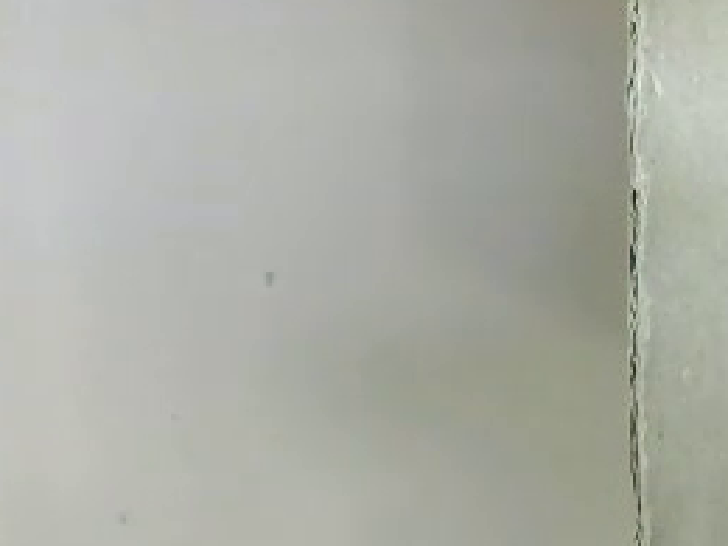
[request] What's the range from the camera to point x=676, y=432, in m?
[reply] 0.119 m
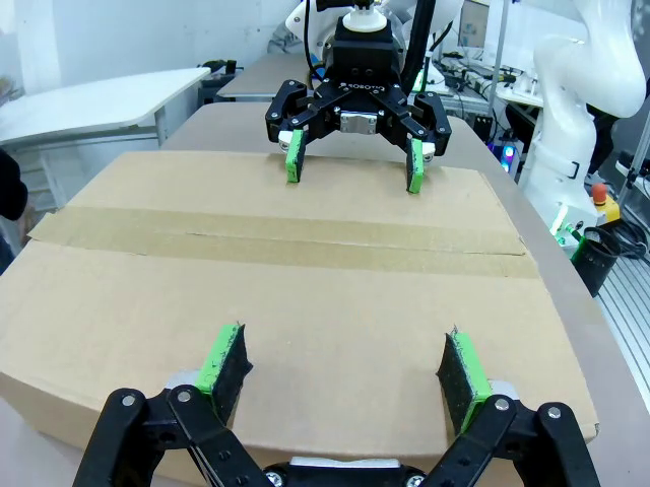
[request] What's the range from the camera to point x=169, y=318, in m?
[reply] 0.163 m
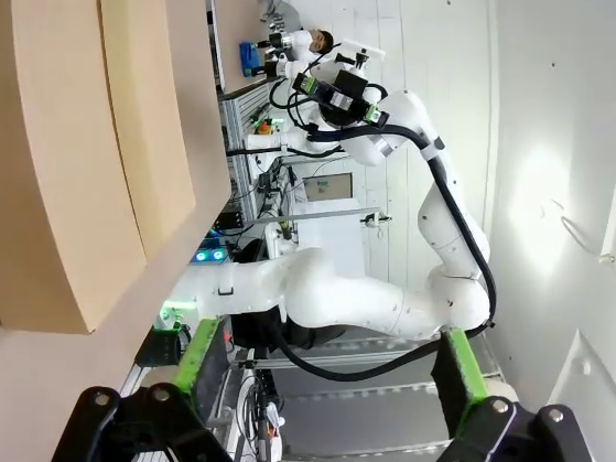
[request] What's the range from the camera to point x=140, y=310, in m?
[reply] 0.502 m
